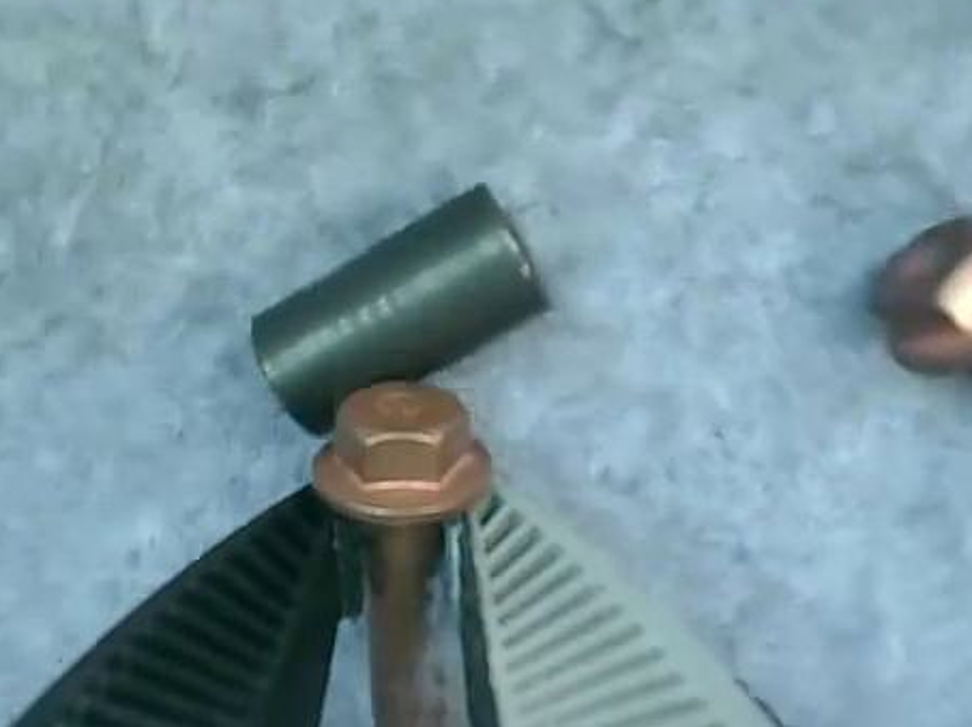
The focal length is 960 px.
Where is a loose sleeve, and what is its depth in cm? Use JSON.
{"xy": [395, 309], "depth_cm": 11.6}
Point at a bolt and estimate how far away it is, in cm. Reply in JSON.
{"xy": [402, 644], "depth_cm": 11.9}
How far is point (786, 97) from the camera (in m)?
0.122
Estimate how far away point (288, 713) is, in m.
0.097
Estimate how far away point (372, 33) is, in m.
0.123
